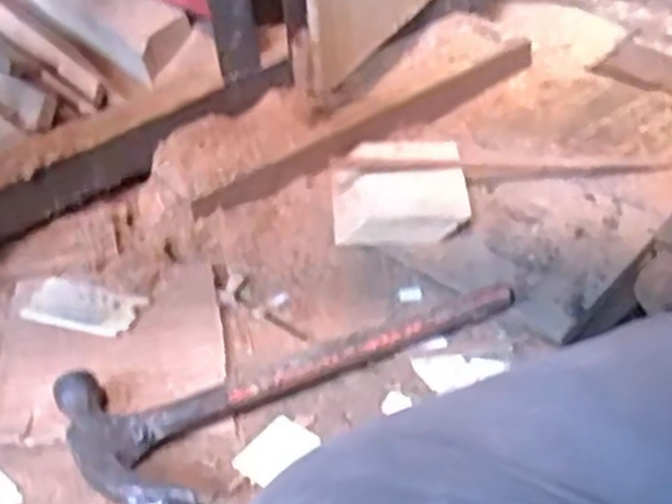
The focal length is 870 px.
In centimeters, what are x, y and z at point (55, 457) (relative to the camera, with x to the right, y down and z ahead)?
(-17.6, 13.0, 55.3)

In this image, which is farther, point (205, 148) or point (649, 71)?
point (649, 71)

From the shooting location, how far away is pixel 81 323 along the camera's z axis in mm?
643

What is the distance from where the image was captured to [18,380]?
0.601 m

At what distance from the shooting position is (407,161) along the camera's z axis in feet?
2.420

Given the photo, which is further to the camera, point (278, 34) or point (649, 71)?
point (649, 71)

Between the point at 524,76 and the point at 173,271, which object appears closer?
the point at 173,271

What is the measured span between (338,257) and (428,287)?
80 millimetres

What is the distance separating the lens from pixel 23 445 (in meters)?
0.561

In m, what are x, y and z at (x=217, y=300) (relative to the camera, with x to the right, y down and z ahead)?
(-0.088, 0.037, 0.663)

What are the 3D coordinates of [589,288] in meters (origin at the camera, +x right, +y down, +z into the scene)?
(0.195, 0.029, 0.659)

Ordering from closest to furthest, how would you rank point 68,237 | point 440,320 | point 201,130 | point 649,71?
point 440,320, point 68,237, point 201,130, point 649,71

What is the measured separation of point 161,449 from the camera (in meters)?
0.554

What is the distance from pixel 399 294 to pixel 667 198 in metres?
0.262

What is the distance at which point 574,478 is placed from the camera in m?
0.277

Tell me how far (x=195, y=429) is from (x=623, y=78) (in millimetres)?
593

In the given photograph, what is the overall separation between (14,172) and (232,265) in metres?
0.170

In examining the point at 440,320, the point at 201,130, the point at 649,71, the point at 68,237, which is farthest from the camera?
the point at 649,71

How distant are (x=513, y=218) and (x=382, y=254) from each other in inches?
4.65

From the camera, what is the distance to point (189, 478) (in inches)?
20.99

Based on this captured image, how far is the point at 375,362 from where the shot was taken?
603 mm

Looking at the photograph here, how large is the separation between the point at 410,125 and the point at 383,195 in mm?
155

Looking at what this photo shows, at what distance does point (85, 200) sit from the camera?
2.299 feet
